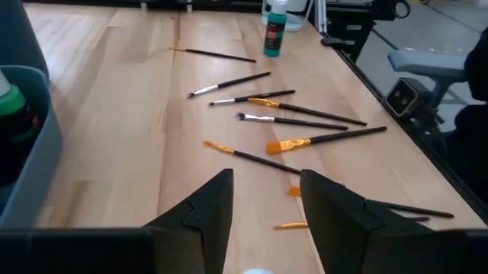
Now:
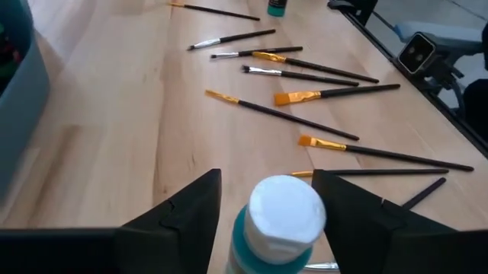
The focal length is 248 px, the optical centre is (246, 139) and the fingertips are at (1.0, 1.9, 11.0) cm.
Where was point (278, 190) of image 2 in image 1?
out of view
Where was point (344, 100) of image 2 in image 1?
[333, 145]
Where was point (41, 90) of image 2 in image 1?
[55, 150]
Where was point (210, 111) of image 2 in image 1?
[207, 163]
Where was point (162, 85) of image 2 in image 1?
[163, 137]
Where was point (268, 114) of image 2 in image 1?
[261, 164]
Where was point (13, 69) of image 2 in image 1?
[32, 134]
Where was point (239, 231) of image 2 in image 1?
out of view
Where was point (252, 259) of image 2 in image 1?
out of view
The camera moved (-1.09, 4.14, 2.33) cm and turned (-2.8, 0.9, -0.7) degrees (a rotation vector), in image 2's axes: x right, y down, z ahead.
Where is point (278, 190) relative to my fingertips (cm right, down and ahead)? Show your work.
Same point in image 1: out of view, so can't triangulate
Depth ~ 8.7 cm
Right of the camera = (x - centre x) * depth / focal length = (278 - 246) * 8.7 / 248 = 1.1 cm
Down from the camera = (y - centre y) * depth / focal length = (190 - 139) * 8.7 / 248 = 1.8 cm
From the fingertips = (right, down, depth) - fingertips = (1.1, 1.8, 8.7) - (1.0, 1.9, 11.0) = (0.1, -0.1, -2.3) cm
If I closed now, would that point be between the fingertips? yes
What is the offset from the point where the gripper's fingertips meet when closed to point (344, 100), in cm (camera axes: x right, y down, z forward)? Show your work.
Same point in image 1: (333, 145)
Lens distortion: small
With the camera's turn undone = (333, 145) rotated by (2.8, -0.9, 0.7) degrees = (329, 134)
Parallax in y = 134 - 100 = 34 px
Pixels from centre = 134 - 139 = -5 px
Depth = (focal length * move down - pixels from centre * move ahead) / parallax = (248 * 4.14 - (-5) * 2.33) / 34 = (1026.72 - (-11.65)) / 34 = 1038.37 / 34 = 30.5 cm
Right of the camera = (x - centre x) * depth / focal length = (344 - 246) * 30.5 / 248 = 12.1 cm
Down from the camera = (y - centre y) * depth / focal length = (100 - 139) * 30.5 / 248 = -4.8 cm
From the fingertips = (right, down, depth) - fingertips = (12.1, -4.8, 30.5) - (1.0, 1.9, 11.0) = (11.1, -6.7, 19.5) cm
If I closed now, would that point be between the fingertips? no
